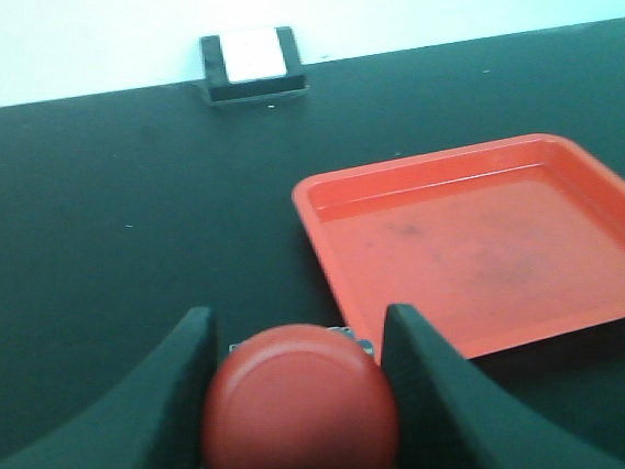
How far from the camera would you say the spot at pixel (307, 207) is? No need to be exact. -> about 552 mm
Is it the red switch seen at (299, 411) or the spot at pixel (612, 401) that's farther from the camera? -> the spot at pixel (612, 401)
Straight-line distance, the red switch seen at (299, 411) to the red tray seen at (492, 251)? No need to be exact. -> about 484 mm
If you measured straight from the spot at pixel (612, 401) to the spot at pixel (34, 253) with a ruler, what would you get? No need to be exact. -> about 536 mm
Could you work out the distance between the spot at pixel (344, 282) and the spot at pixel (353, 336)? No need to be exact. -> about 62 mm
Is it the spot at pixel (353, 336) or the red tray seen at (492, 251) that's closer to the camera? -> the spot at pixel (353, 336)
